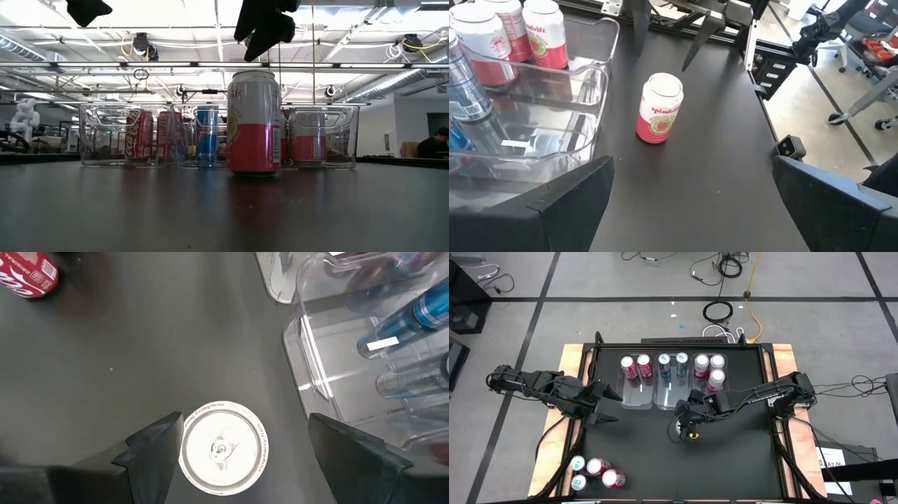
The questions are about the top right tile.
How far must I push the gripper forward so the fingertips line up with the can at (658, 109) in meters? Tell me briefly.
I'd say 0.246 metres.

